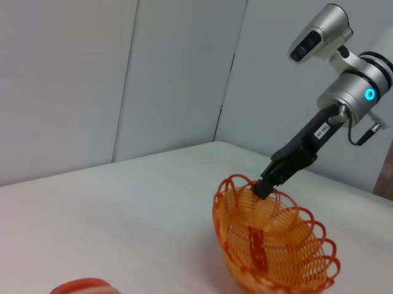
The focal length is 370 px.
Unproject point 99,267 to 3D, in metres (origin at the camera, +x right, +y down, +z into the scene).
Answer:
(-0.087, 0.113, 0.354)

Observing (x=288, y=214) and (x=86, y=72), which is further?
(x=86, y=72)

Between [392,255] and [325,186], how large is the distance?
0.851 feet

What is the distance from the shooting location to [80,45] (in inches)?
19.66

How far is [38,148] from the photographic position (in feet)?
1.623

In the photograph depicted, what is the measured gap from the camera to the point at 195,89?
2.615ft

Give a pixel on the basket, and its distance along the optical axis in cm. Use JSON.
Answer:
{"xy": [270, 245], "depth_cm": 42.5}

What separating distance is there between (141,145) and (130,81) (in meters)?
0.134

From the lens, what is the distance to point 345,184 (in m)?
0.825

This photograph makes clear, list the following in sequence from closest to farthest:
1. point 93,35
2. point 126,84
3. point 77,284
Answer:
point 77,284 → point 93,35 → point 126,84

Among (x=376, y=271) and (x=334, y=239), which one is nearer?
(x=376, y=271)

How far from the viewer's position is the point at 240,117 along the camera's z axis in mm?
927

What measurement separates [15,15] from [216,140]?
624 mm

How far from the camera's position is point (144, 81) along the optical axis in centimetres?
63.8

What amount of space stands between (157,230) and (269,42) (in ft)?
1.929

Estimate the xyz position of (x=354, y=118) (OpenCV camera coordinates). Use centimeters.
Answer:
(18.3, -3.4, 42.7)

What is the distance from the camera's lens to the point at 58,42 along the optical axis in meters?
0.469

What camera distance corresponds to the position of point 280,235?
434 millimetres
